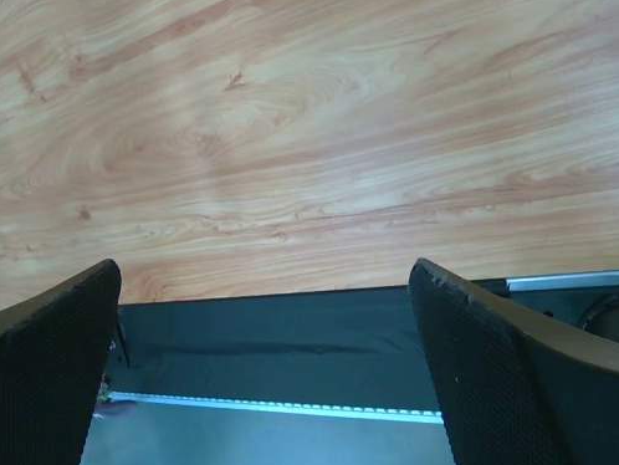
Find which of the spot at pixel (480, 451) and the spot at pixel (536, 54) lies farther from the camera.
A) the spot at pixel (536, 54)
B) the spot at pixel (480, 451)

A

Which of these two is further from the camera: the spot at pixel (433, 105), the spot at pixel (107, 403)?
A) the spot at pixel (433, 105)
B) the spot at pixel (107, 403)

B

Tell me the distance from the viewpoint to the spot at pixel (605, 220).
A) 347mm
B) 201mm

A

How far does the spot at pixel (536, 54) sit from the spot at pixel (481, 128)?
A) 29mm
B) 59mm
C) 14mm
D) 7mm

B

